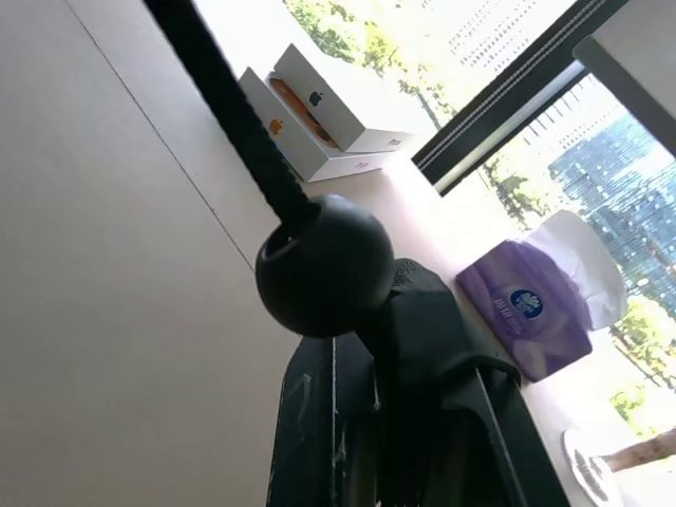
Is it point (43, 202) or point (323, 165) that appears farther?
point (323, 165)

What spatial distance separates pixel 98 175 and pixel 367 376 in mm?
220

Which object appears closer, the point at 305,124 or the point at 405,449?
the point at 405,449

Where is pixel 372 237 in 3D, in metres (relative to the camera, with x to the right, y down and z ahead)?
(0.006, -0.003, 0.064)

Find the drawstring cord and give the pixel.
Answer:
[222,95]

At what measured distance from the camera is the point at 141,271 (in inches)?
8.02

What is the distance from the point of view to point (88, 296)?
178 mm

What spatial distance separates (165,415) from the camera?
165 mm

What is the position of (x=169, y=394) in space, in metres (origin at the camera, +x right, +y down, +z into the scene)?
(-0.068, 0.059, 0.172)

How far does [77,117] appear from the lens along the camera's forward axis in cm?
24.5

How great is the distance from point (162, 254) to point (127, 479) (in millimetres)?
112

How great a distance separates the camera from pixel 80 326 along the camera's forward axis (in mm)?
167

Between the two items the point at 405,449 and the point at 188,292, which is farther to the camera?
the point at 188,292

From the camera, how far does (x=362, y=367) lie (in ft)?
0.219

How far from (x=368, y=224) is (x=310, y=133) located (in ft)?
1.104

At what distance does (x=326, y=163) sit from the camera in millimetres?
396

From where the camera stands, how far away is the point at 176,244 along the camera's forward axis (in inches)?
9.16

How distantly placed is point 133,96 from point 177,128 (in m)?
0.036
